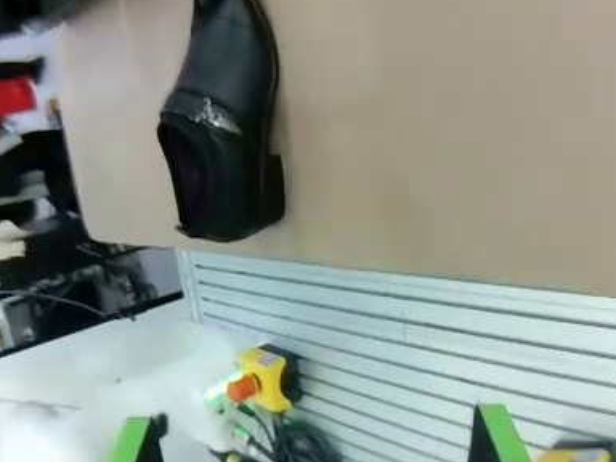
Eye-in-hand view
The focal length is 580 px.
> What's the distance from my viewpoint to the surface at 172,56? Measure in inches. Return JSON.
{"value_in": 25.8}
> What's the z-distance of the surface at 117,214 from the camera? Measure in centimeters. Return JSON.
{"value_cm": 87.8}
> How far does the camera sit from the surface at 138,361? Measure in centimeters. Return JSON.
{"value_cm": 122.6}
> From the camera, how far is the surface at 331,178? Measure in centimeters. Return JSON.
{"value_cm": 51.1}
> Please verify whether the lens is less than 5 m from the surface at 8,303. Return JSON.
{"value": true}
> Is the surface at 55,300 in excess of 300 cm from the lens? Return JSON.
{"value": true}
